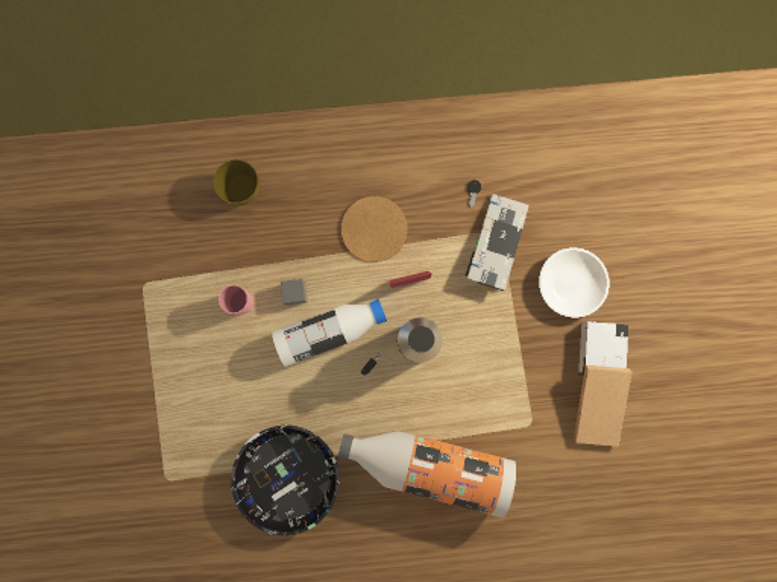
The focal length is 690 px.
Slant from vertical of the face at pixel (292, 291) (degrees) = 90
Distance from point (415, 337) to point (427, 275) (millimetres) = 101
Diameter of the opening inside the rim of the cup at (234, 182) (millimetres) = 55
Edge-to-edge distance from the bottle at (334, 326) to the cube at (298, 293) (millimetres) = 22
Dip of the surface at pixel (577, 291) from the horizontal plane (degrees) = 1
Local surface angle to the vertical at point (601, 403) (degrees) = 70
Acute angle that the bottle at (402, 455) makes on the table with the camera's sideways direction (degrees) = 14
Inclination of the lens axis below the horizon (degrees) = 85
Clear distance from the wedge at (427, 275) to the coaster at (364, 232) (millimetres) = 27
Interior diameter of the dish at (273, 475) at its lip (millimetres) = 126
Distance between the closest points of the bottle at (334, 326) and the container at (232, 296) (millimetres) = 42
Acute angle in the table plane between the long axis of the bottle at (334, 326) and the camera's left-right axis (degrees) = 21
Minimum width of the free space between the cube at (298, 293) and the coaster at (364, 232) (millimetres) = 70
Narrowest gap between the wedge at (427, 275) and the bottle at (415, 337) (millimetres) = 49
